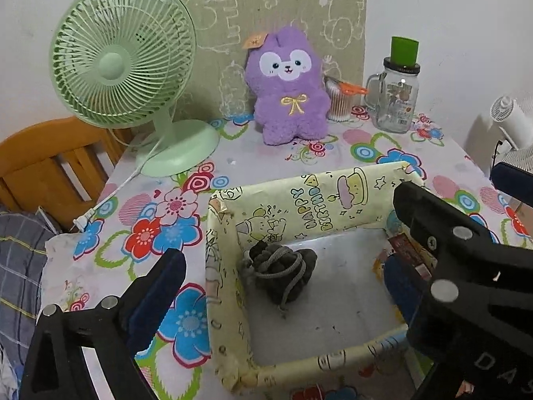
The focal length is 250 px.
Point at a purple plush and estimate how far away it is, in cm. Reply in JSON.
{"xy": [288, 86], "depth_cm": 39.0}
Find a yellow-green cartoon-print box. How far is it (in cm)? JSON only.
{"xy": [320, 198], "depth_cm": 22.9}
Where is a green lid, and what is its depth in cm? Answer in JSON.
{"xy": [405, 52], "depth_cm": 35.1}
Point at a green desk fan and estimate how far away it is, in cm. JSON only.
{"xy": [120, 62], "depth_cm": 21.9}
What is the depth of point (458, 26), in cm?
41.8
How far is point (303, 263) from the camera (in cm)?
21.1
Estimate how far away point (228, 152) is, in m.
0.43
